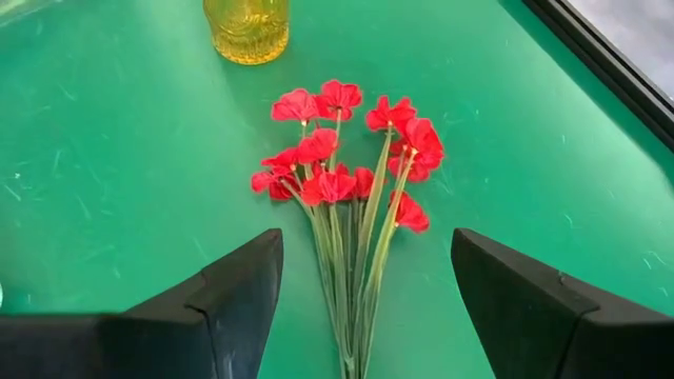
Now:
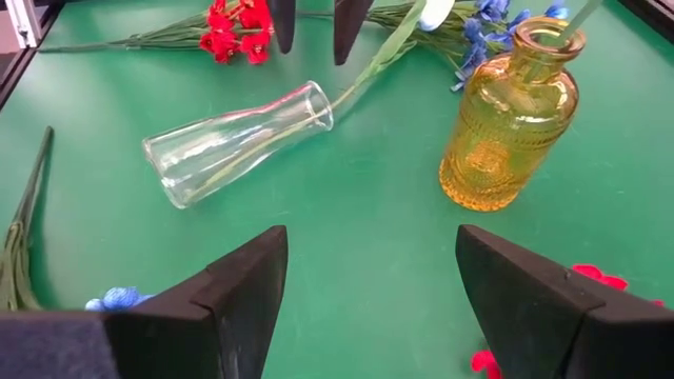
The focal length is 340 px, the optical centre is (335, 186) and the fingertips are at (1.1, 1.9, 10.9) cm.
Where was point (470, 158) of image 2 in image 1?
[234, 17]
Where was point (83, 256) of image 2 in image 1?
out of view
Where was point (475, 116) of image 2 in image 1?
out of view
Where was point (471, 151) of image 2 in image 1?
[230, 7]
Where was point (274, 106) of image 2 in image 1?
out of view
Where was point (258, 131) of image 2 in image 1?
out of view
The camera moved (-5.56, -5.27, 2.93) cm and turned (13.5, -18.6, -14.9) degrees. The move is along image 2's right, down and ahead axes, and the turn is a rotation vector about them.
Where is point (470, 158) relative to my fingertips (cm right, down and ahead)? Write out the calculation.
Same point in image 1: (234, 17)
Lens distortion: small
Without the rotation = (234, 17) rotated by (-13.5, 18.6, 14.9) degrees = (382, 106)
Parallax in x = 382 − 470 = -88 px
Pixels from centre = 382 − 335 = 47 px
Depth = (focal length × move right − pixels from centre × move ahead) ÷ parallax = (340 × (-5.56) − 47 × 2.93) ÷ (-88) = (-1890.4 − 137.71) ÷ (-88) = -2028.11 ÷ (-88) = 23.0 cm
Right of the camera = (x − centre x) × depth ÷ focal length = (470 − 335) × 23.0 ÷ 340 = 9.1 cm
Down from the camera = (y − centre y) × depth ÷ focal length = (158 − 186) × 23.0 ÷ 340 = -1.9 cm
From the fingertips = (right, down, depth) − fingertips = (9.1, -1.9, 23.0) − (1.1, 1.9, 10.9) = (8.0, -3.8, 12.1) cm
Between the fingers? no
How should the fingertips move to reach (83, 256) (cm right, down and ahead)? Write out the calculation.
Same point in image 1: out of view, so can't triangulate
Estimated depth ≈ 25.2 cm
Right of the camera ≈ -18.9 cm
Down from the camera ≈ 5.2 cm
From the fingertips = (right, down, depth) − fingertips = (-18.9, 5.2, 25.2) − (1.1, 1.9, 10.9) = (-20.0, 3.3, 14.3) cm
Between the fingers? no
